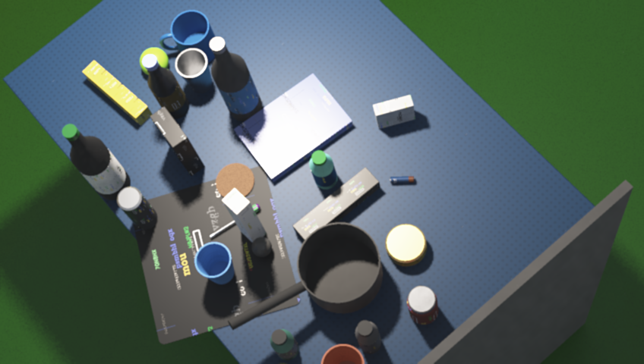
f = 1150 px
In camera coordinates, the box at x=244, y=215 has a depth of 8 feet.
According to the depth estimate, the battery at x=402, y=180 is 8 feet from the camera.
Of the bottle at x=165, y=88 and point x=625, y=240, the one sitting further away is point x=625, y=240.
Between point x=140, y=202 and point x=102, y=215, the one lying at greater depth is point x=102, y=215.
